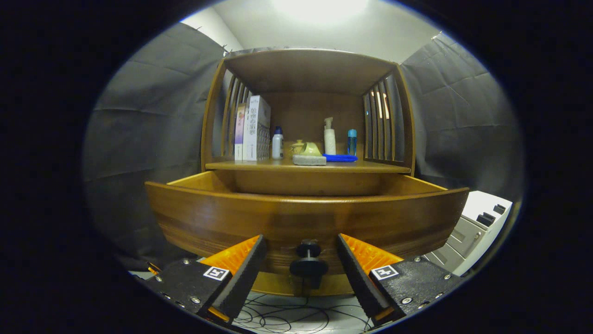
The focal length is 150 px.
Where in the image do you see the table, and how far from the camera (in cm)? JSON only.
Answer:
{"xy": [371, 167], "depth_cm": 34.1}

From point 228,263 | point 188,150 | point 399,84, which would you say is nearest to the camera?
point 228,263

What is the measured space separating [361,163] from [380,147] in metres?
0.16

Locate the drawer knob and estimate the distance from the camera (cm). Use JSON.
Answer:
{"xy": [309, 264], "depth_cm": 11.0}

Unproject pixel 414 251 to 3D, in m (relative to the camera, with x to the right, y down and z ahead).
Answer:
(0.173, 0.136, 0.147)

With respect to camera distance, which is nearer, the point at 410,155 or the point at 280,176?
the point at 410,155

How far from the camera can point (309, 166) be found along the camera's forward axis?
32.5 cm

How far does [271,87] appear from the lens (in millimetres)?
558

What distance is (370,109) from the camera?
56.4 centimetres

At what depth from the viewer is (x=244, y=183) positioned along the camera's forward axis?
0.46 m

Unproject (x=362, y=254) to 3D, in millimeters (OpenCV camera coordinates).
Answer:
(50, 76, 99)

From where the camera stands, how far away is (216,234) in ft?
0.49

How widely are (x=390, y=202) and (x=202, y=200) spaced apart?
8.17 inches

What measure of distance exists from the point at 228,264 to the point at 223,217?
2.89 inches

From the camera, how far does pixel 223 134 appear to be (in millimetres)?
415

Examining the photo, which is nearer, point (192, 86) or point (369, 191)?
point (369, 191)

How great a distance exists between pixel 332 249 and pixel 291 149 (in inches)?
17.98

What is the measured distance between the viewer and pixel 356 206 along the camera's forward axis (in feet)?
0.46

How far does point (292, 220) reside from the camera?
0.470ft
